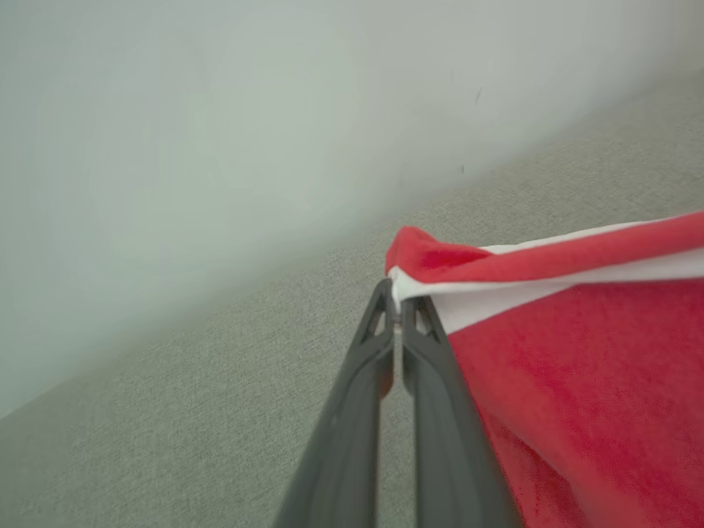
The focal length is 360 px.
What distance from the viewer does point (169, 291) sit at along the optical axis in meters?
0.38

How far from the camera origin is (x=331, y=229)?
1.322 ft

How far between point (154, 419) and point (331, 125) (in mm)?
266

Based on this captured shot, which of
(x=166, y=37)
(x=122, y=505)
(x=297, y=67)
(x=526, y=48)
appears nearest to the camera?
(x=122, y=505)

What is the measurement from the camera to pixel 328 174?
0.36 meters

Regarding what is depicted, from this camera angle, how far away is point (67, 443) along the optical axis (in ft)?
0.75

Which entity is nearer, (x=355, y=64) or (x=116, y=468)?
(x=116, y=468)

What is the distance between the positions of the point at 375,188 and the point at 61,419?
1.040 ft

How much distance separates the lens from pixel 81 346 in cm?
38.9

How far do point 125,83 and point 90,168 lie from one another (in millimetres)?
74

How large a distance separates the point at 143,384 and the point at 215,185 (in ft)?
0.57

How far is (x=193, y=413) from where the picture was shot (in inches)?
8.42

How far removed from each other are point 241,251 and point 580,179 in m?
0.32

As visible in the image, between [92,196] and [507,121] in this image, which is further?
[507,121]

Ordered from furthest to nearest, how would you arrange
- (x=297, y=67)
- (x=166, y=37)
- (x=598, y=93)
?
(x=598, y=93) → (x=297, y=67) → (x=166, y=37)

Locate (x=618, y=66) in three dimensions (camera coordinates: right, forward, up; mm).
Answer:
(332, 400, 249)

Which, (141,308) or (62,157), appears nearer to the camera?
(62,157)

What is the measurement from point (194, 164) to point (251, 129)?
5.7cm

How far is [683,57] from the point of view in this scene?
42.4 centimetres

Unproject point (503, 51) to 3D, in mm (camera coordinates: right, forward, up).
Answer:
(154, 345, 220)

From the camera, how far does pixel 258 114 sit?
0.31 m

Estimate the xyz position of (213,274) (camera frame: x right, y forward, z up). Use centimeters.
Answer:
(-14.4, 38.9, -1.1)

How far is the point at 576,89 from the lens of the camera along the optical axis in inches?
15.74
